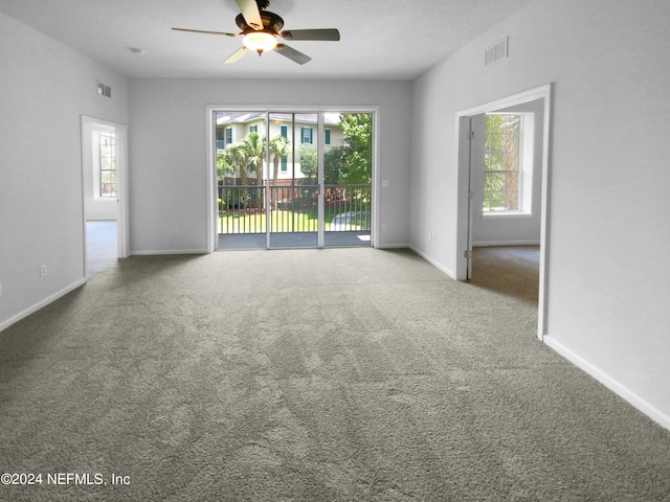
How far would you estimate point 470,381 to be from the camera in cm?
298

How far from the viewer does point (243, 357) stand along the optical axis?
3.37 m

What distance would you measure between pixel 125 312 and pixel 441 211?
12.6ft

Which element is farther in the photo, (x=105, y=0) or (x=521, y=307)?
(x=521, y=307)

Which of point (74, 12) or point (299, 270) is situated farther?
point (299, 270)

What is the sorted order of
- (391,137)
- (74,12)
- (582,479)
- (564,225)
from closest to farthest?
(582,479) < (564,225) < (74,12) < (391,137)

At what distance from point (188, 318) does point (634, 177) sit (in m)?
3.42

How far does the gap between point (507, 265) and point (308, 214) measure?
3111 mm

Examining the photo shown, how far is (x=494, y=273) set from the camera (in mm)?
6059

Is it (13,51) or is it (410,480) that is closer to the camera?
(410,480)

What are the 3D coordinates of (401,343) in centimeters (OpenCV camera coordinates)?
(49, 68, 363)

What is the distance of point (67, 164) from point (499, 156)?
6.45 meters

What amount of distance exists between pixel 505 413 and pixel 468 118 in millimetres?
3757

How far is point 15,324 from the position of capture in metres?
4.08

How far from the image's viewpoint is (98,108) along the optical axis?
5902 mm

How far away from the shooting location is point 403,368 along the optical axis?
125 inches

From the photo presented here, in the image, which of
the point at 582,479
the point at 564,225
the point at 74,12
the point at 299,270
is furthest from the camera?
the point at 299,270

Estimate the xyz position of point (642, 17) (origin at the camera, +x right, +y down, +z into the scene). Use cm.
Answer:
(163, -124, 261)

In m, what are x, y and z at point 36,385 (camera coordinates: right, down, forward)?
(-1.77, 0.80, 2.91)

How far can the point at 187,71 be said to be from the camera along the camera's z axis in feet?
21.5

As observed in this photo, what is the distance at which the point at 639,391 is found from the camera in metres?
2.69

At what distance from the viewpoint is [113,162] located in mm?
12273

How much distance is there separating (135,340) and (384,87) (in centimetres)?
534
